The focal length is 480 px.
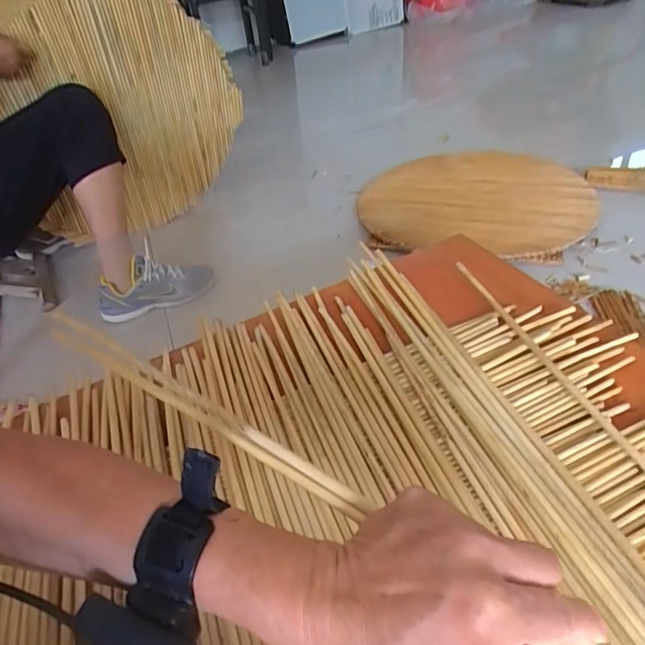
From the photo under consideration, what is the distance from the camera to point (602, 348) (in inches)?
20.53

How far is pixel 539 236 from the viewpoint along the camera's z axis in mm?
1110

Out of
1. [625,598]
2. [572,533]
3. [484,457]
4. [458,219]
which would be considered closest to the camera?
[625,598]

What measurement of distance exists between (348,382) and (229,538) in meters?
0.28

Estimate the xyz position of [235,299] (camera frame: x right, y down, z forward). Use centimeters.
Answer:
(-23.6, -6.2, 131.1)

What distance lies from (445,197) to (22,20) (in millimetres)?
1055

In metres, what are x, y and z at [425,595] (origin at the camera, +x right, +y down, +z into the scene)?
(0.047, 0.124, 0.219)

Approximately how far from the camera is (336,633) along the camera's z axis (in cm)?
23.1

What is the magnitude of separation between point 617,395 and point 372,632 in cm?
37.6

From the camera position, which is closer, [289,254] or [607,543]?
[607,543]

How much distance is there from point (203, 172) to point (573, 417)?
1.16 m

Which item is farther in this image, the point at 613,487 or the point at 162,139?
the point at 162,139

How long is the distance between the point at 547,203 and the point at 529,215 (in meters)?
0.09

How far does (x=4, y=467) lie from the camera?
0.28 meters

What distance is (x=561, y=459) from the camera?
425 millimetres

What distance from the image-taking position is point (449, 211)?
1218mm

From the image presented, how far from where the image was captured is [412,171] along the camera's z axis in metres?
1.43

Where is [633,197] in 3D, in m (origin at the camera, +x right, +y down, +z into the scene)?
(0.780, -0.314, 1.208)

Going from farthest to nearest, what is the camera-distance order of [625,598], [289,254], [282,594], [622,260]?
1. [289,254]
2. [622,260]
3. [625,598]
4. [282,594]

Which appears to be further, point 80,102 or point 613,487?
point 80,102

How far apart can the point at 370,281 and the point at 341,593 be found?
0.44 meters

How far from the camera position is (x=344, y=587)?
0.24 m

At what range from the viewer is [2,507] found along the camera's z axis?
277 millimetres
